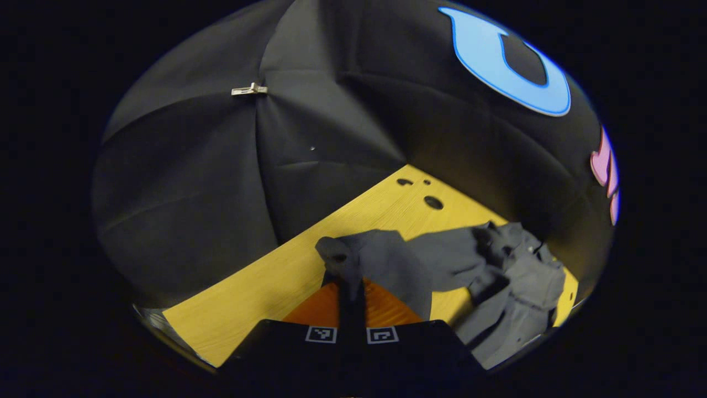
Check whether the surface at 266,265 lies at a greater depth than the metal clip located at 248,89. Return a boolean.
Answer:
False
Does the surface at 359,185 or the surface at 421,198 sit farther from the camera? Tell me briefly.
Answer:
The surface at 359,185 lies farther out.
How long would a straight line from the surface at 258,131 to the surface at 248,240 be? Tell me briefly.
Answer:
It's about 17.7 in.
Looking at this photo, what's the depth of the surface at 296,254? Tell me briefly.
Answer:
9.4 in, roughly.
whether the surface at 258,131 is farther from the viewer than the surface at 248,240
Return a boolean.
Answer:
False
